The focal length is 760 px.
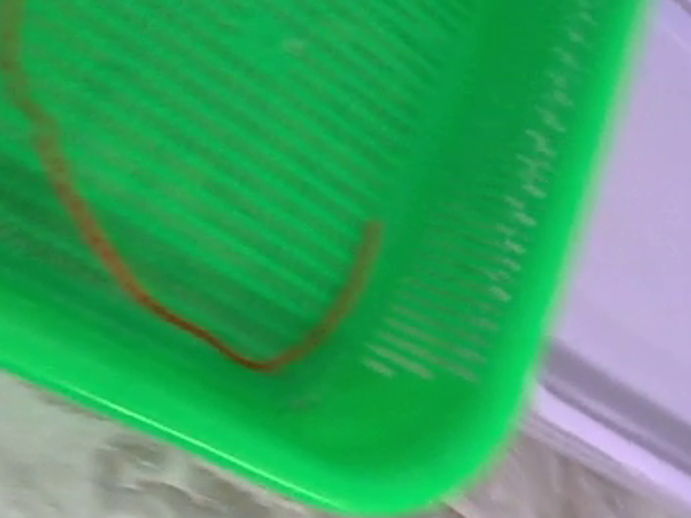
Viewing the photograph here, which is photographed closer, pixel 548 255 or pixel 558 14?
pixel 548 255

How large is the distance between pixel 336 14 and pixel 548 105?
0.381 ft

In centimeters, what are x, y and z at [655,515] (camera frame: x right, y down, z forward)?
(18.5, 15.3, 43.0)

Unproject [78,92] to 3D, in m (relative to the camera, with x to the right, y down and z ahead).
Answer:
(-0.106, -0.066, 0.321)

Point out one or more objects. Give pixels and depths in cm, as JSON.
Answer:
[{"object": "green basket", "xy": [433, 94], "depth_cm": 40.5}]

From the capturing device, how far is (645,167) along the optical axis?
47.8 centimetres

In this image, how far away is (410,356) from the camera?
0.322m

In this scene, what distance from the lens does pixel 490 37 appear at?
419 millimetres

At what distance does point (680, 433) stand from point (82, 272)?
0.356 meters

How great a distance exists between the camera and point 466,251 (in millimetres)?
332

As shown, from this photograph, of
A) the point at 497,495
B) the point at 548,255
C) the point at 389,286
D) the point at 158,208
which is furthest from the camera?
the point at 497,495

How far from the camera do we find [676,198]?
0.488 meters

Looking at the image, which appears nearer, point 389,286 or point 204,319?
point 204,319

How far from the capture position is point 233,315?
1.094ft

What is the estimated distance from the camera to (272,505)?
0.328 m

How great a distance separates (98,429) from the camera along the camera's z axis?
303mm

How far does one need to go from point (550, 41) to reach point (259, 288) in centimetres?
18.7

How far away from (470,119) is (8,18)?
0.688 feet
